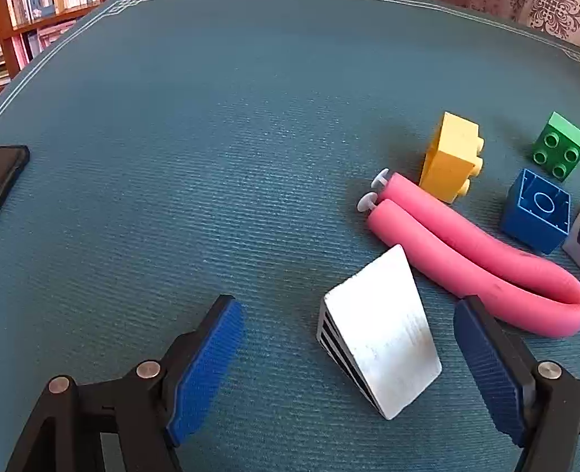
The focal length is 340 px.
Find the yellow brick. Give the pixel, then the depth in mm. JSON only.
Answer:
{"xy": [452, 158], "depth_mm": 136}

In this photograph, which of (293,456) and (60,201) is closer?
(293,456)

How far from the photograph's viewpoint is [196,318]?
12.7 cm

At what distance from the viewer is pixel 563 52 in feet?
1.038

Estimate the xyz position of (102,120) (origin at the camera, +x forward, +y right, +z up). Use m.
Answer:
(0.197, -0.130, 0.073)

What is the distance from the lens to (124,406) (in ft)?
0.215

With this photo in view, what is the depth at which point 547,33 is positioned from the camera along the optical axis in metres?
0.353

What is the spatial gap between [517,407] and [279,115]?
0.186 metres

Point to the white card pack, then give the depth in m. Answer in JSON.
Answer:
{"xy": [380, 331], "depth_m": 0.096}

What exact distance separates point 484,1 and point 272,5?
541 millimetres

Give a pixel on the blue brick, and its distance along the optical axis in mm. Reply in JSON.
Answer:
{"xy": [538, 211], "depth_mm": 131}

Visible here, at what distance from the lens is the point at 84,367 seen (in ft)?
0.369

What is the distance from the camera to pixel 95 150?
18.0cm

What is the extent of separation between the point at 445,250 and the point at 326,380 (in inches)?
2.69

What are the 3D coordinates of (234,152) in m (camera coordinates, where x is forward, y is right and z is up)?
(0.177, -0.030, 0.044)

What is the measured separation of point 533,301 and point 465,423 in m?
0.056

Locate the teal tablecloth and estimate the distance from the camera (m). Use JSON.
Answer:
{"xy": [185, 172], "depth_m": 0.169}

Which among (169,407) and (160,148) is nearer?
(169,407)

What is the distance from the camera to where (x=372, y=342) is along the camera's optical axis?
95mm

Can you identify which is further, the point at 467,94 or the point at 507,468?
the point at 467,94

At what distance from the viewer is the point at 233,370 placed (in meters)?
0.116

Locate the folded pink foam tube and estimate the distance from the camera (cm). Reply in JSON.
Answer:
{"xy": [474, 261], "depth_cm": 13.0}
